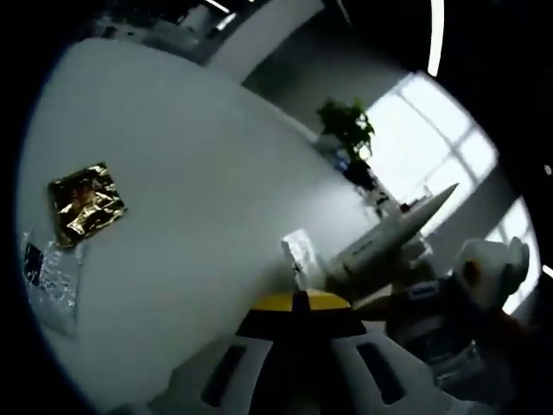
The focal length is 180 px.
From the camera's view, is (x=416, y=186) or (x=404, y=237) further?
(x=416, y=186)

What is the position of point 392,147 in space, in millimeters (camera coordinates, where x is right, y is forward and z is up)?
(1198, 1920, 798)

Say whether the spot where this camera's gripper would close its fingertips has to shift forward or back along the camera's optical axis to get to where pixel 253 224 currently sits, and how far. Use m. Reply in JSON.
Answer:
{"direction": "forward", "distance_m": 0.063}

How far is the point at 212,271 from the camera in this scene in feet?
0.387

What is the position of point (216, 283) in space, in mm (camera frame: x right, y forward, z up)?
(-55, 114, -50)

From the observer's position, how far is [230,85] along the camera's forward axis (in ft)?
2.162

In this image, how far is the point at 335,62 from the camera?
1.977 m

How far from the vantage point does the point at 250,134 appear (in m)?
0.371

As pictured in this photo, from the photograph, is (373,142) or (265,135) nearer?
(265,135)

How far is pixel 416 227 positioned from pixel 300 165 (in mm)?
371

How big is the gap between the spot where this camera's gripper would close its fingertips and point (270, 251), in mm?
59

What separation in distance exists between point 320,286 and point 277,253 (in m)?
0.059

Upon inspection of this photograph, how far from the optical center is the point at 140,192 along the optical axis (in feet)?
0.353

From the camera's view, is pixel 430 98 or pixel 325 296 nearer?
pixel 325 296

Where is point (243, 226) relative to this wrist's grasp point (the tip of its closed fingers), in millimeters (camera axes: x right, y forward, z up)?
(-48, 50, 36)

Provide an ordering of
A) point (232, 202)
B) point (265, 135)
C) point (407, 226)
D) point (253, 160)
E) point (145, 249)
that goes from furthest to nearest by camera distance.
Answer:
1. point (265, 135)
2. point (253, 160)
3. point (232, 202)
4. point (407, 226)
5. point (145, 249)

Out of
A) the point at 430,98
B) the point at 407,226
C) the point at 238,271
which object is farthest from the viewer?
the point at 430,98

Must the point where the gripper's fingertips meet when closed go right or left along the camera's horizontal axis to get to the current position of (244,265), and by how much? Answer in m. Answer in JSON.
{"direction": "left", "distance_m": 0.039}

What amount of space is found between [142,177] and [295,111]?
8.824ft

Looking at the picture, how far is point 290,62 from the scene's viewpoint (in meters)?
2.231

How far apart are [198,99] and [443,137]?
2527 mm

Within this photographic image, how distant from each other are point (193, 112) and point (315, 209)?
289 millimetres

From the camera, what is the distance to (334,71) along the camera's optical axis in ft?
6.620

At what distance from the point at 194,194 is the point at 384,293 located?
0.354m

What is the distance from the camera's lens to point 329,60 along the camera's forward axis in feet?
6.568

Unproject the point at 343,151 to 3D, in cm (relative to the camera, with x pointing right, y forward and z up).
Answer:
(26.7, 94.5, 33.3)

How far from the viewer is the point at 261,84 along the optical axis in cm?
249.6
